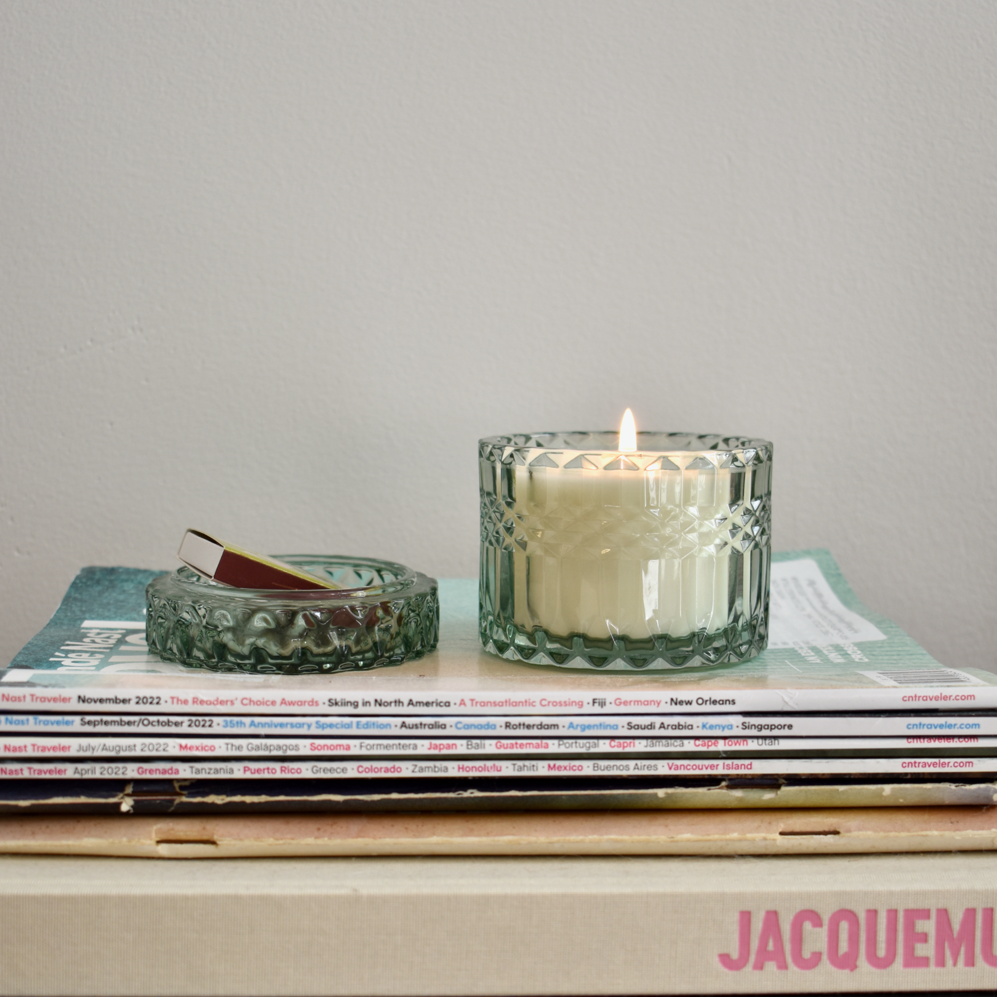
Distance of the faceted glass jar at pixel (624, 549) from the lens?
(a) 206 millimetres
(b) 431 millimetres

(b)

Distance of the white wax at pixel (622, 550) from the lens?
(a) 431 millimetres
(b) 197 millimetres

(a)

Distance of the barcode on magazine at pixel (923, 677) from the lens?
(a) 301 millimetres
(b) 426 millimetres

(b)

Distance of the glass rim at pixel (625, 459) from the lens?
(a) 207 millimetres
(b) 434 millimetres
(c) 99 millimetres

(b)

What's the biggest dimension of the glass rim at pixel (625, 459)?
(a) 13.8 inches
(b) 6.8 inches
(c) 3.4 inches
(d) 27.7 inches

(c)

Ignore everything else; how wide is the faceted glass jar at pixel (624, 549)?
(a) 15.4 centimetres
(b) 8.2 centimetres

(b)

